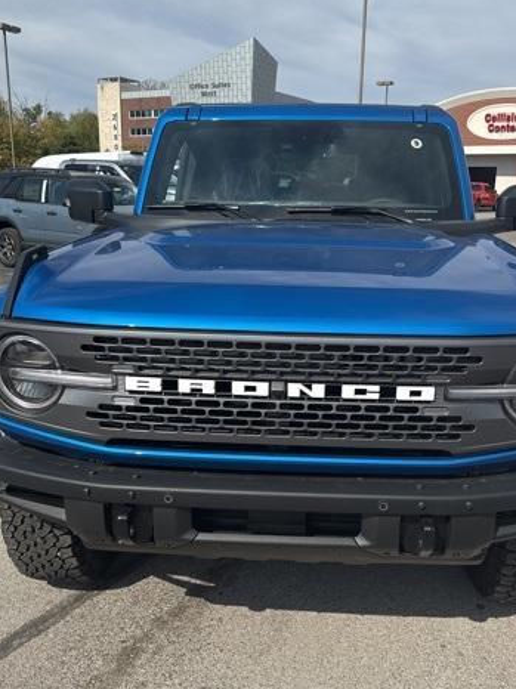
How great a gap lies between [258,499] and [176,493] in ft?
0.82

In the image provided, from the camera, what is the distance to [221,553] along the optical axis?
2406 millimetres

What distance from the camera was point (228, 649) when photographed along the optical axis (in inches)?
109

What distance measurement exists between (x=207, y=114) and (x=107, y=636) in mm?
2731

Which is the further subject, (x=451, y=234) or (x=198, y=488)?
(x=451, y=234)

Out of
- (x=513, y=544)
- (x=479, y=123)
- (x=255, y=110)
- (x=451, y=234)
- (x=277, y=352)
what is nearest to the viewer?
(x=277, y=352)

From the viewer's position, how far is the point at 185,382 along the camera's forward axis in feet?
7.46

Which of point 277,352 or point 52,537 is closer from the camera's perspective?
point 277,352

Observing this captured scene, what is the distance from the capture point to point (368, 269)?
8.26ft

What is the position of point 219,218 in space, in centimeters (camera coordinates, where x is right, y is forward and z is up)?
(-18, 355, 60)

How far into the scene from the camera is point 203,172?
12.9 ft

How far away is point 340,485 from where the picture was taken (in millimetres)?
2258

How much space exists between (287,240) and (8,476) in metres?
1.38

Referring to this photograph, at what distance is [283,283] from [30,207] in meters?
12.8

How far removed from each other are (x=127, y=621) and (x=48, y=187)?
12.4 m

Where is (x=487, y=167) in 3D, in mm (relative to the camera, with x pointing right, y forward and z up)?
(17062, 55070, 13143)

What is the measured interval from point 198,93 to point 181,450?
65.1m

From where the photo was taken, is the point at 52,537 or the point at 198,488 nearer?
the point at 198,488

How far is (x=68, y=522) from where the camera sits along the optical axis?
2.40 metres

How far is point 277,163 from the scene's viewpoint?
3.85 metres

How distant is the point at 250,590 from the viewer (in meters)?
3.16

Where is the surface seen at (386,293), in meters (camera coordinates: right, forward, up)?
(0.40, 2.30, 0.16)

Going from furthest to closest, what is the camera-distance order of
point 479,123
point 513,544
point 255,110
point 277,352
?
point 479,123 → point 255,110 → point 513,544 → point 277,352
